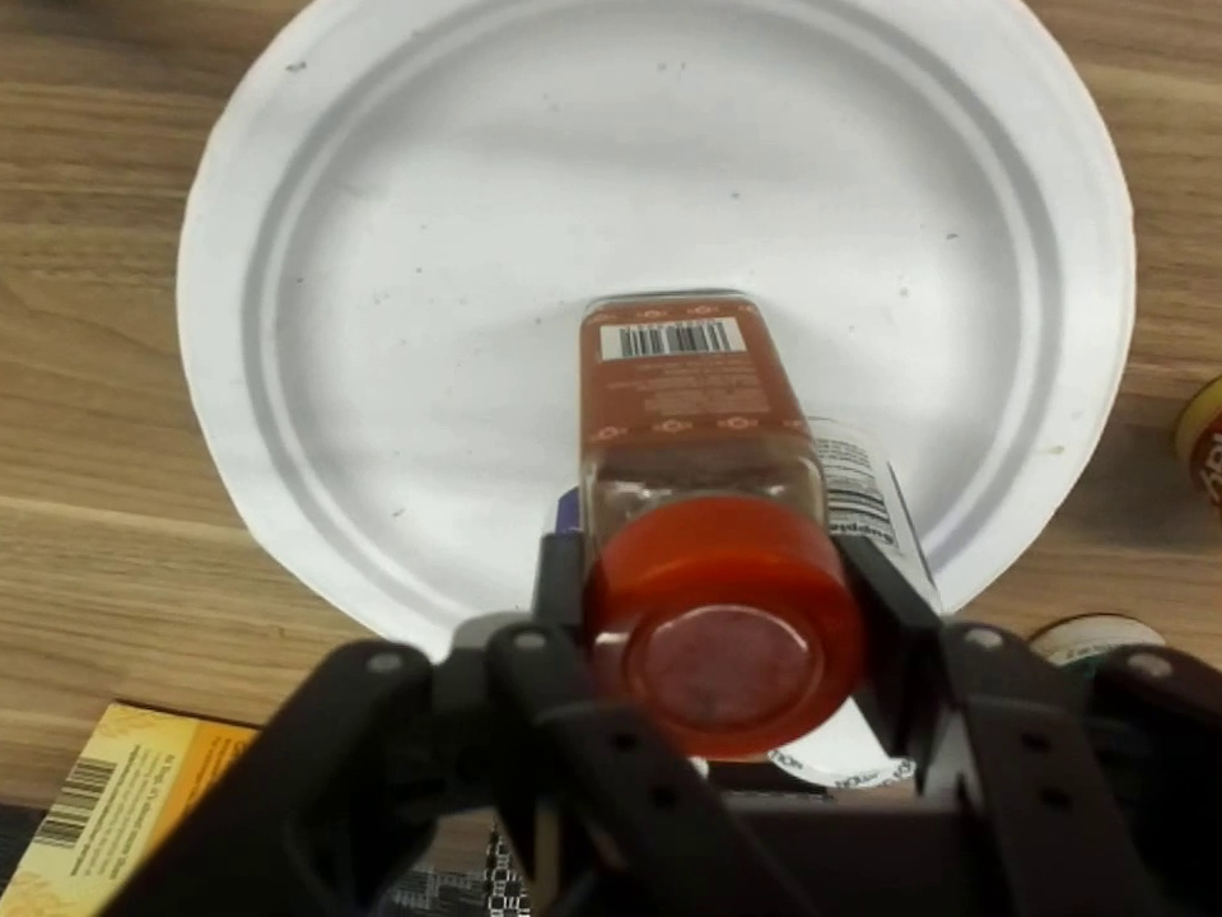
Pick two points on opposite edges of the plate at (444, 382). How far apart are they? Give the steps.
Physical span: about 21.5 cm
Edges: (178, 326), (1132, 326)
Span in pixels = 1132 - 178 = 954 px
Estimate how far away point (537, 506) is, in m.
0.27
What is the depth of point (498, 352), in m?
0.24
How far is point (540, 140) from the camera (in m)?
0.21
